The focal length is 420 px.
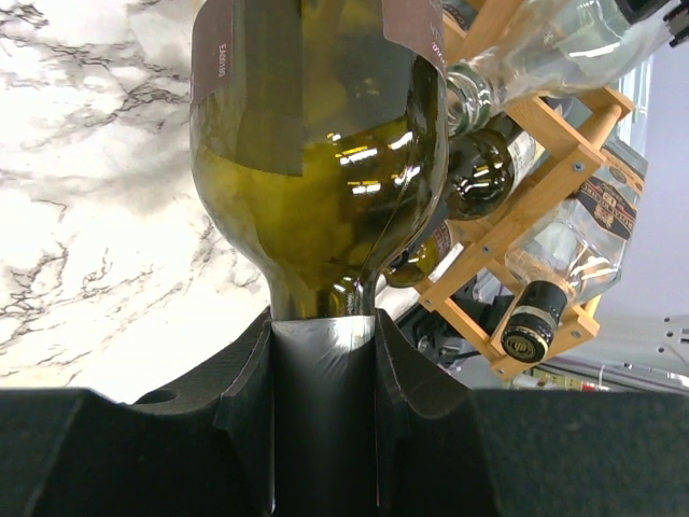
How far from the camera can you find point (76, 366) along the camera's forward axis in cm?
27.3

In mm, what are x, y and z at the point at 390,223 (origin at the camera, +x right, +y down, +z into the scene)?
(11, -10, 109)

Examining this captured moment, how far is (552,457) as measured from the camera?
31 mm

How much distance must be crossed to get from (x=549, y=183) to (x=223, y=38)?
0.888 feet

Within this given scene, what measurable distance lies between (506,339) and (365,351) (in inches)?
7.32

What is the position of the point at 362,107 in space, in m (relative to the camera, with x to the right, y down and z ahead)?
(0.003, -0.037, 0.099)

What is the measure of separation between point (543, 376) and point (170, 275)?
87.4 cm

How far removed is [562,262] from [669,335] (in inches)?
9.37

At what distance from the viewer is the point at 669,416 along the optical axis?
0.033 metres

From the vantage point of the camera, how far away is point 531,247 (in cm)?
32.7

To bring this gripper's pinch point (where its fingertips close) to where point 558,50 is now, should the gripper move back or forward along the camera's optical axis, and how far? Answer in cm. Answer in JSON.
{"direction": "forward", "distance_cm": 7.5}

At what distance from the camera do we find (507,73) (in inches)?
8.44

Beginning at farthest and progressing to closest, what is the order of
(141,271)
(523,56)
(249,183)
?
(141,271) > (523,56) > (249,183)

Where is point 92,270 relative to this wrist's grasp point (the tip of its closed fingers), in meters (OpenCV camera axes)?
(-0.160, -0.014, 0.123)

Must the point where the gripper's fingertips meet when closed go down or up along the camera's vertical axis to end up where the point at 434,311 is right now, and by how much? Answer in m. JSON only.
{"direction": "down", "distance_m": 0.053}

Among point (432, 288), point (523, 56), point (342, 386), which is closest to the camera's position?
point (342, 386)

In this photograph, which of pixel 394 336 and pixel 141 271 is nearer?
pixel 394 336

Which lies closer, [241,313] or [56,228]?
[56,228]

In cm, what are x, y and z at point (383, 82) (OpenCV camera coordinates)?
(0.9, -4.3, 10.1)

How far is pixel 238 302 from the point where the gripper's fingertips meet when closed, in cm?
23.4

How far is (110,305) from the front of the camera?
284mm

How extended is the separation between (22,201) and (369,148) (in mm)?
237

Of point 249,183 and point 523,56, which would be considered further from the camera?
point 523,56

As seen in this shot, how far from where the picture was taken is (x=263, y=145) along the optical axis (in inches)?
3.92

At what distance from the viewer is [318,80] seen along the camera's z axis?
0.318 feet

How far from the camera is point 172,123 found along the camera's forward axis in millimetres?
299

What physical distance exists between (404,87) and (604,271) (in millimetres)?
262
